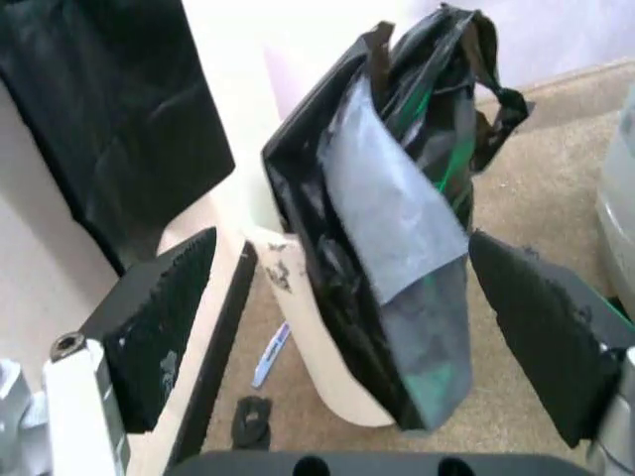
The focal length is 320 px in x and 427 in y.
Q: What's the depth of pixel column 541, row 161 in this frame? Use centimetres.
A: 69.1 centimetres
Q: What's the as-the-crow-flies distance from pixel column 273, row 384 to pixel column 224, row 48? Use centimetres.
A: 53.4 centimetres
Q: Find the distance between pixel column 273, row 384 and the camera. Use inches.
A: 21.1 inches
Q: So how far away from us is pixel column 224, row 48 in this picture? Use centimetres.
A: 69.7 centimetres
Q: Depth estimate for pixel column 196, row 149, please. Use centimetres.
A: 47.5 centimetres
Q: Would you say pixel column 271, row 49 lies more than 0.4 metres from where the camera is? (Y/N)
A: Y
